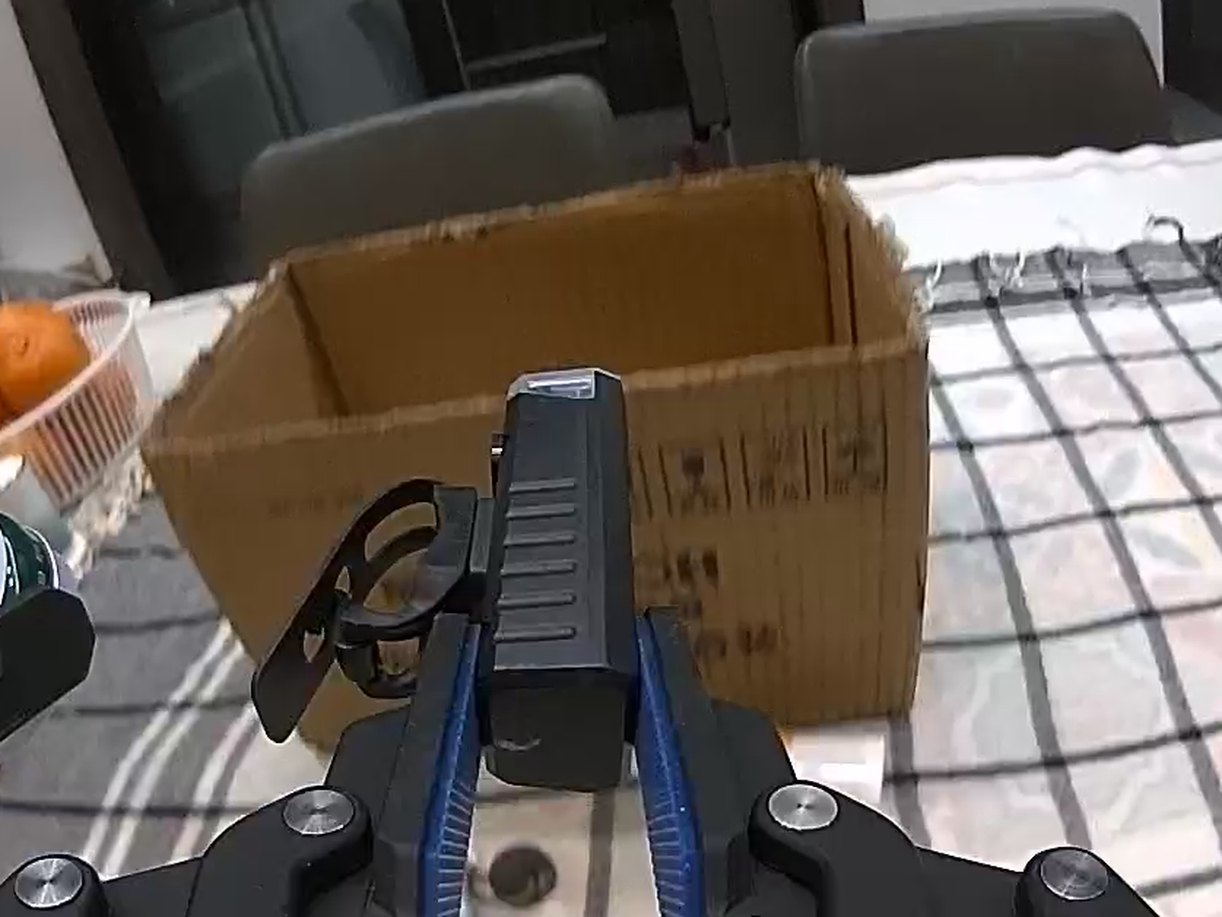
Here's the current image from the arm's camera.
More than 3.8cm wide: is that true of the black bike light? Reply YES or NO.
NO
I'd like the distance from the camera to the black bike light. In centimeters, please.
Around 10.6cm
